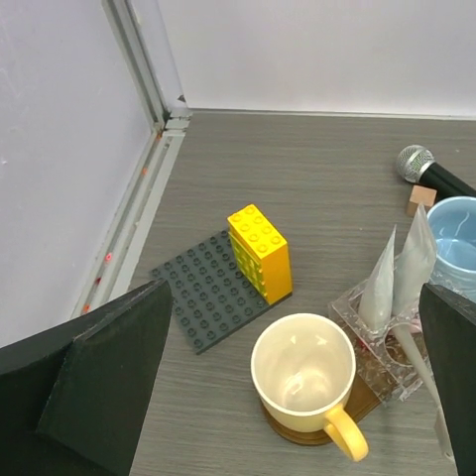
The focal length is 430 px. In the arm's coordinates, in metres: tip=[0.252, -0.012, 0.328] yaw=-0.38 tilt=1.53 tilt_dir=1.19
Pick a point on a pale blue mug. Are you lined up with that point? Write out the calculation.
Pale blue mug: pixel (475, 233)
Where the gripper would land if lowered straight down: (309, 464)
Error right in the image: about 0.187 m
Error up in the image: about 0.214 m
Image right, in the arm's axes = (cos(yaw), sin(yaw)) = (cos(-0.38), sin(-0.38)) = (0.929, -0.371)
Image up, in the arm's axes = (-sin(yaw), cos(yaw)) = (0.371, 0.929)
Move = error right * image right + error up * image up = 0.187 * (0.929, -0.371) + 0.214 * (0.371, 0.929) = (0.253, 0.129) m
New position = tip + move = (0.252, -0.012) + (0.253, 0.129) = (0.505, 0.117) m
Length of the move = sqrt(0.253^2 + 0.129^2) = 0.284 m
Lined up (within 0.02 m)? 0.284 >= 0.02, so no
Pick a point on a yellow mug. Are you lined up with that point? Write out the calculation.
Yellow mug: pixel (302, 352)
Where the gripper would land if lowered straight down: (309, 464)
Error right in the image: about -0.003 m
Error up in the image: about 0.080 m
Image right, in the arm's axes = (cos(yaw), sin(yaw)) = (cos(-0.38), sin(-0.38)) = (0.929, -0.371)
Image up, in the arm's axes = (-sin(yaw), cos(yaw)) = (0.371, 0.929)
Move = error right * image right + error up * image up = -0.003 * (0.929, -0.371) + 0.080 * (0.371, 0.929) = (0.027, 0.075) m
New position = tip + move = (0.252, -0.012) + (0.027, 0.075) = (0.279, 0.063) m
Length of the move = sqrt(0.027^2 + 0.075^2) = 0.080 m
Lined up (within 0.02 m)? 0.080 >= 0.02, so no
